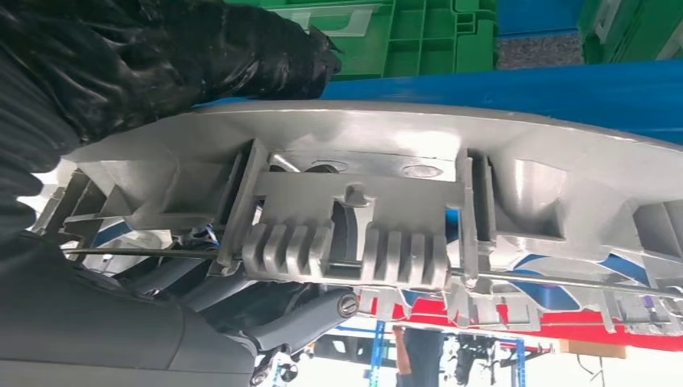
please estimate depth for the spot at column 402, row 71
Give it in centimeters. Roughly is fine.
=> 32 cm
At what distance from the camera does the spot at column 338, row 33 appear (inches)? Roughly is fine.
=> 15 in
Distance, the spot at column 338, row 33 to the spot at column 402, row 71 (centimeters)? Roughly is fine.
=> 11 cm
